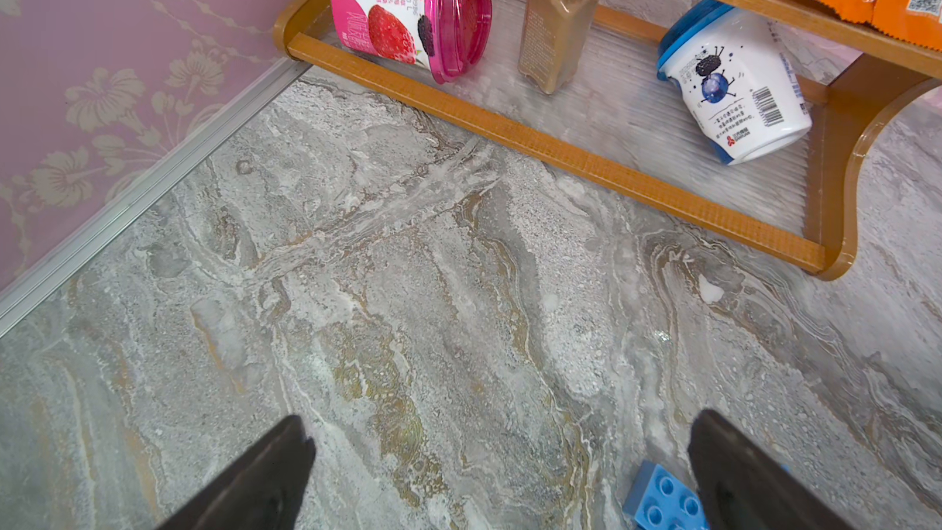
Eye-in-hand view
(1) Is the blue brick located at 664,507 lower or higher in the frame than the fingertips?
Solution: In the frame, the blue brick located at 664,507 appears lower than the fingertips.
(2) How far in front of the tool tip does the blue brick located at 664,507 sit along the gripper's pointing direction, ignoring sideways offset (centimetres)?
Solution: The gripper's remaining advance to be level with the blue brick located at 664,507 is 6.6 cm.
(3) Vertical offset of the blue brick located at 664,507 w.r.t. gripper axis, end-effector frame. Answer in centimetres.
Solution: In the eye-in-hand camera, the up/down gap between the gripper's aim and the blue brick located at 664,507 is 15.6 cm down.
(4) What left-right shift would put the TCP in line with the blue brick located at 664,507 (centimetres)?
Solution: Laterally, the blue brick located at 664,507 lies away from the gripper tips by 9.3 cm right.
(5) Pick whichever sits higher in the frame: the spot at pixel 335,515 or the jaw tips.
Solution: In the frame, the jaw tips appear higher than the spot at pixel 335,515.
